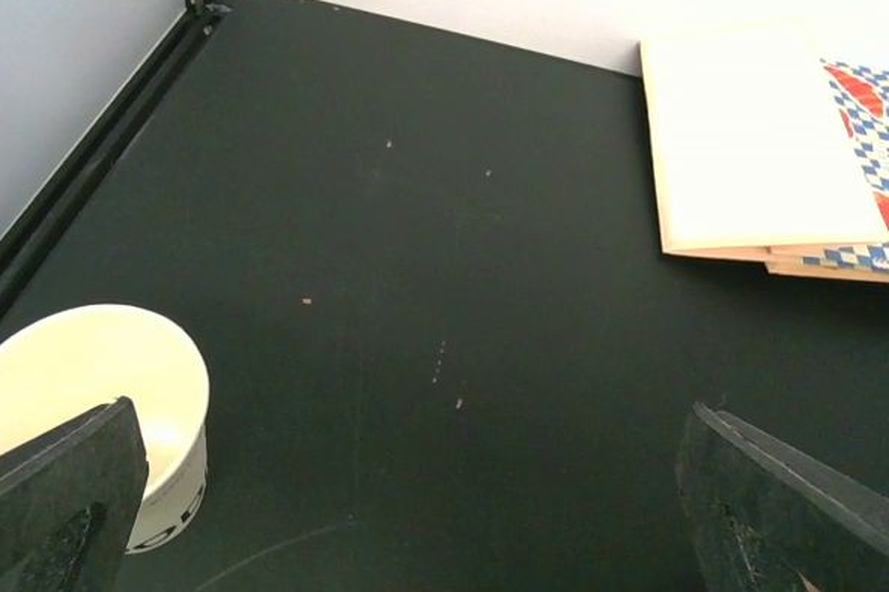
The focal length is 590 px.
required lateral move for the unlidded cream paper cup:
left
